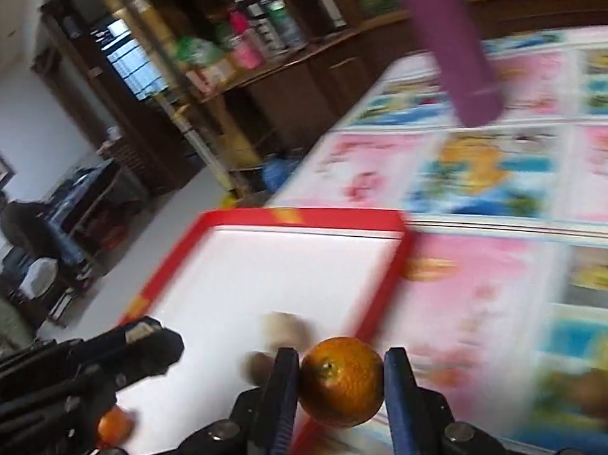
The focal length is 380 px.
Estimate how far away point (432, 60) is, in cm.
32.2
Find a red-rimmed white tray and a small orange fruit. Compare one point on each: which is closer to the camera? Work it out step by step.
Red-rimmed white tray: at (323, 266), depth: about 29.6 cm
Small orange fruit: at (341, 392), depth: about 11.2 cm
Comparison: 11.2 < 29.6
Closer to the camera: small orange fruit
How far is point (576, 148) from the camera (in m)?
0.26
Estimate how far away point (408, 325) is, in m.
0.23
